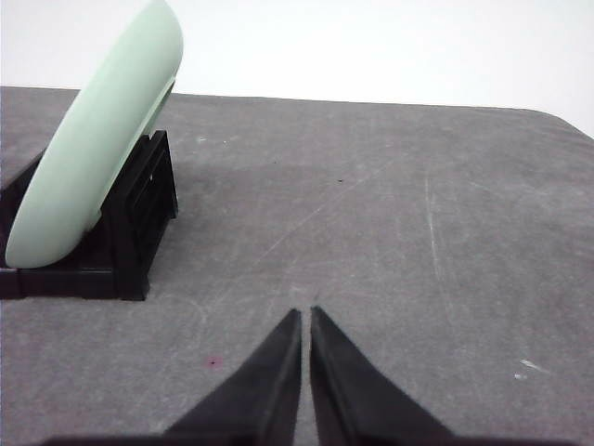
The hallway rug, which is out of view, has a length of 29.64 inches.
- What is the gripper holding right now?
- Nothing
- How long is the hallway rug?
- The hallway rug is 29.64 inches long.
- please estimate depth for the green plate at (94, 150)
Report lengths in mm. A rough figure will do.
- 208 mm
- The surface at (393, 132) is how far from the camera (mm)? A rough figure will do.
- 583 mm
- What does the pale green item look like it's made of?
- Ceramic or plastic
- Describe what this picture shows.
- A pale green plate stands in a black rack at the left of a worn dark grey surface, with dark gripper fingers at the bottom edge.
